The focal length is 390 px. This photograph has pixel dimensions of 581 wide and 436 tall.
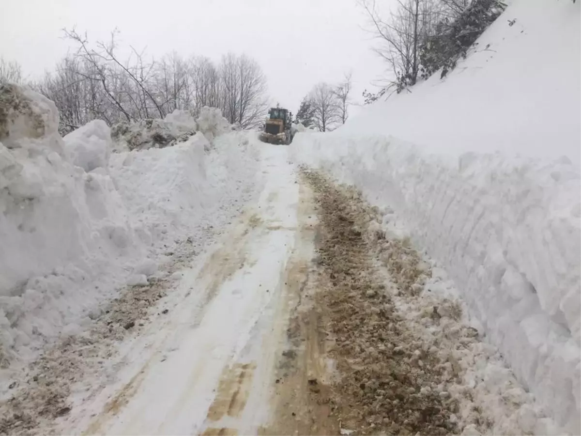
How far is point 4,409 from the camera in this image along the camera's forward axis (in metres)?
3.38

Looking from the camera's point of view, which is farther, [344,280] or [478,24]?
[478,24]

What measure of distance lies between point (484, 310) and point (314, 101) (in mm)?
62402

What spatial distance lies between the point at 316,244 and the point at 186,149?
509 centimetres

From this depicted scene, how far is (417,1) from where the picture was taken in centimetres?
1655

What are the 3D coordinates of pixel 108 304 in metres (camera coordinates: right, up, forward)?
(-2.37, -1.13, 5.07)

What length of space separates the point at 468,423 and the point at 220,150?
12.8 meters

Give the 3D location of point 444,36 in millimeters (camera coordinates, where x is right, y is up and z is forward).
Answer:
(6082, 7170, 15344)

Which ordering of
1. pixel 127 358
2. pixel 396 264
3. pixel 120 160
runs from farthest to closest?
pixel 120 160, pixel 396 264, pixel 127 358

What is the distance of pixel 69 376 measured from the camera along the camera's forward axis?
3.82m

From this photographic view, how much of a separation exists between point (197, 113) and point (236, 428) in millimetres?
18810

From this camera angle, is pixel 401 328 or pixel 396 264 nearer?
pixel 401 328

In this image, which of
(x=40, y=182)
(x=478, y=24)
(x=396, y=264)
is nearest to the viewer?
(x=40, y=182)

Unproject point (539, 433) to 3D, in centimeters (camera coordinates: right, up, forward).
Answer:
(176, -152, 275)

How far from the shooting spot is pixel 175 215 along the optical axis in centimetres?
800

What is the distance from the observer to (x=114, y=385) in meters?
3.77

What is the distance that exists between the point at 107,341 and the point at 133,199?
402cm

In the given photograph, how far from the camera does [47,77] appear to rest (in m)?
46.4

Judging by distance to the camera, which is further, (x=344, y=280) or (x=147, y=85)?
(x=147, y=85)

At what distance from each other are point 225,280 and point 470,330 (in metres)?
3.44

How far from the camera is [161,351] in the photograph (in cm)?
429

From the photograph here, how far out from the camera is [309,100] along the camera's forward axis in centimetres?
6347

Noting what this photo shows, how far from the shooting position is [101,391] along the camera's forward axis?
3.68 m
